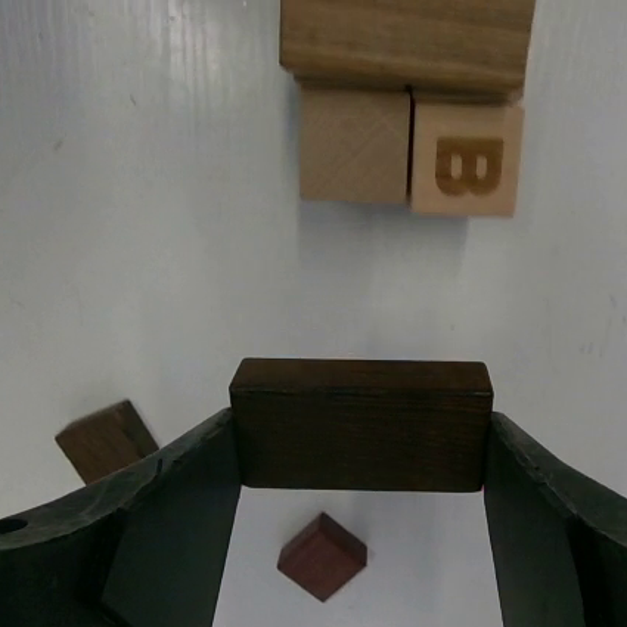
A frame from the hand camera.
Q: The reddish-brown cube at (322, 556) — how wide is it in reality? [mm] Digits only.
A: 32
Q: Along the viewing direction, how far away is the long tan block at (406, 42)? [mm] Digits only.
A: 139
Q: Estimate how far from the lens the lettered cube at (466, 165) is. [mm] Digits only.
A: 162
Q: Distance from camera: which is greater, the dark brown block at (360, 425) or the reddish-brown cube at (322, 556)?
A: reddish-brown cube
